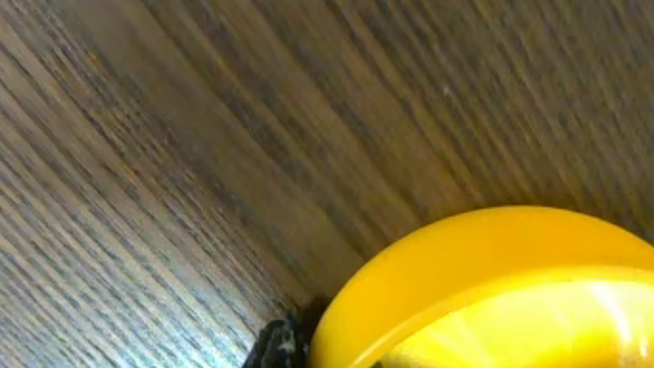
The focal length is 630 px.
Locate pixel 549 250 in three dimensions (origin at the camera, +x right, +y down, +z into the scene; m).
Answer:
(0.030, 0.009, 0.086)

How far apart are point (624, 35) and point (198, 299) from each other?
0.253 feet

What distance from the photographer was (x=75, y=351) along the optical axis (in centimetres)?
9.9

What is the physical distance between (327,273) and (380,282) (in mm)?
12

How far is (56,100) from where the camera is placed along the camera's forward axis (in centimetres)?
8.5

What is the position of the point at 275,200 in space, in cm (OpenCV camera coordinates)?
(-0.8, 0.2, 9.4)

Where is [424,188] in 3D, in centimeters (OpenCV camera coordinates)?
(1.5, 0.1, 9.7)

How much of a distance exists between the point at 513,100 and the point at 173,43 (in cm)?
5.1

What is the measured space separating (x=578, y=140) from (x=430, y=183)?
0.081ft

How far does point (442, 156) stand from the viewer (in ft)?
0.31

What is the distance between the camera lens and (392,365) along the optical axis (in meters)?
0.10

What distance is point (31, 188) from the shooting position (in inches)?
3.50

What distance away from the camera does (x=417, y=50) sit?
89mm

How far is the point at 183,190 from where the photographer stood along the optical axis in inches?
3.62

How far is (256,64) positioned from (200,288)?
3.6 cm

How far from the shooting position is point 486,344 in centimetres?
10.5

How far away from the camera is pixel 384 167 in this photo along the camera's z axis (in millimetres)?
95
